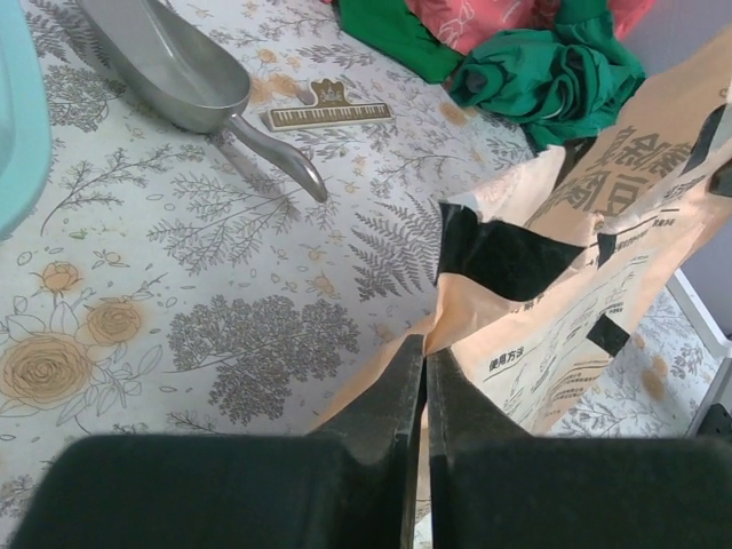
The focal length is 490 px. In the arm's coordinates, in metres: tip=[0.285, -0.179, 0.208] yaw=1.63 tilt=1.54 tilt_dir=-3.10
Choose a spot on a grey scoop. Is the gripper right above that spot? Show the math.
Grey scoop: pixel (175, 68)
Spot straight below the gripper: (425, 341)
Error right in the picture ≈ -0.134 m
Error up in the picture ≈ 0.296 m
Picture right, in the arm's axes = (cos(yaw), sin(yaw)) = (cos(1.63), sin(1.63)) = (-0.059, 0.998)
Picture up, in the arm's axes = (-sin(yaw), cos(yaw)) = (-0.998, -0.059)
Move = error right · picture right + error up · picture up = -0.134 · (-0.059, 0.998) + 0.296 · (-0.998, -0.059) = (-0.288, -0.151) m
Target = tip + move = (0.285, -0.179) + (-0.288, -0.151) = (-0.003, -0.330) m
Length of the move = √((-0.288)² + (-0.151)²) = 0.325 m
Lined up (within 0.02 m)? 0.325 ≥ 0.02, so no
